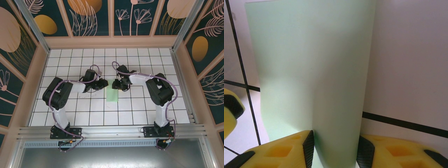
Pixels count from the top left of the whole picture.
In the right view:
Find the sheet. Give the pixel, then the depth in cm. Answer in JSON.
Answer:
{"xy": [311, 70], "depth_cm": 7.4}

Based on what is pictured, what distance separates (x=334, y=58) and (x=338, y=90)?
0.02 meters

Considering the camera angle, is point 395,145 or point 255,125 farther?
point 255,125

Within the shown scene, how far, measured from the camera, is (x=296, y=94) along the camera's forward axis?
0.283ft

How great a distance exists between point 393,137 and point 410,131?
0.01m

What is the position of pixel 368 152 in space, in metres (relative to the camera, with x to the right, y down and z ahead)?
(0.017, 0.036, 0.074)

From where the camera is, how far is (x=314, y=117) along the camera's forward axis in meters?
0.08

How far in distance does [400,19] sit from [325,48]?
33 millimetres

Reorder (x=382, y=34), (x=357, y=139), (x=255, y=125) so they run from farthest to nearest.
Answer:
(x=255, y=125) → (x=357, y=139) → (x=382, y=34)

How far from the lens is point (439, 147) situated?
61 mm

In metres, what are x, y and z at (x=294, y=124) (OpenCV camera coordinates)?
(-0.029, 0.027, 0.097)

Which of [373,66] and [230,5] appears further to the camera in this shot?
[230,5]

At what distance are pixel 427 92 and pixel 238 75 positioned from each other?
0.407 feet

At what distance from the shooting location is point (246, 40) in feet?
0.29

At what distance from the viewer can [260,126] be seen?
0.12m

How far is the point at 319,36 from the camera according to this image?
6.5 centimetres

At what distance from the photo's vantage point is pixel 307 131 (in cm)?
8.5

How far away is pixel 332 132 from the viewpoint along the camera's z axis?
0.08m
